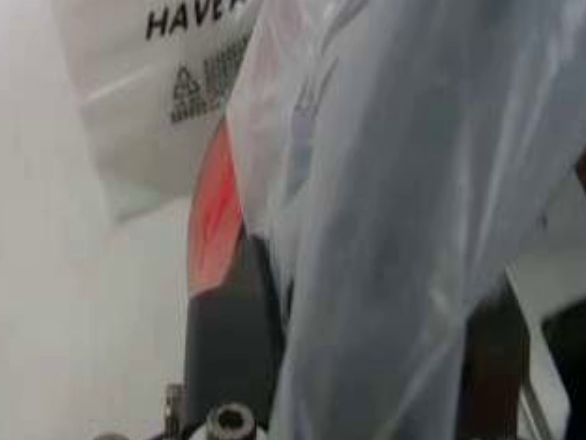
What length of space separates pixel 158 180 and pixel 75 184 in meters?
0.065

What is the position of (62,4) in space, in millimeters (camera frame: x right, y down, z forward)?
(-160, -112, 412)

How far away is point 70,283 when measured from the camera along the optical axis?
49.1 centimetres

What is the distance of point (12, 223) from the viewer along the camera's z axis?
45.3 centimetres

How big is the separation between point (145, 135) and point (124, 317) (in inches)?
5.17

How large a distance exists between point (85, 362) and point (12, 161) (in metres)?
0.157

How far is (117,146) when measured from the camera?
46.2 centimetres

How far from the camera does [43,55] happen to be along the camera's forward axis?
0.420m

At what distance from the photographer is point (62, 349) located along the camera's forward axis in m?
0.509

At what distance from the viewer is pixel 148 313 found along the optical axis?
0.530 metres

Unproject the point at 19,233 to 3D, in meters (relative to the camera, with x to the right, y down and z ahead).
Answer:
(-0.216, 0.008, 0.458)

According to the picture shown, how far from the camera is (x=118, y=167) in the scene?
1.540ft

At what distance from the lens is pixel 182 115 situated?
1.531 feet

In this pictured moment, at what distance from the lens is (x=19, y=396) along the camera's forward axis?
20.00 inches

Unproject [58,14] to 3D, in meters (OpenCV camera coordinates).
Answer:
(-0.163, -0.107, 0.413)

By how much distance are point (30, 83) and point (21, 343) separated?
0.568 feet

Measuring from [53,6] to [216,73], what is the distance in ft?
0.401
